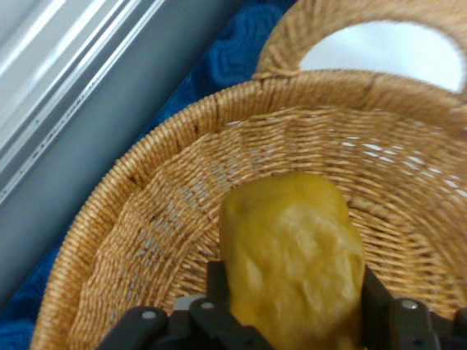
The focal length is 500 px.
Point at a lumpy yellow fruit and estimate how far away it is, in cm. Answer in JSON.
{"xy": [294, 255], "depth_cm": 15.4}
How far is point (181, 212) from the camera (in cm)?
28.1
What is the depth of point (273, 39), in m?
0.226
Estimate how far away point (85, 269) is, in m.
0.238
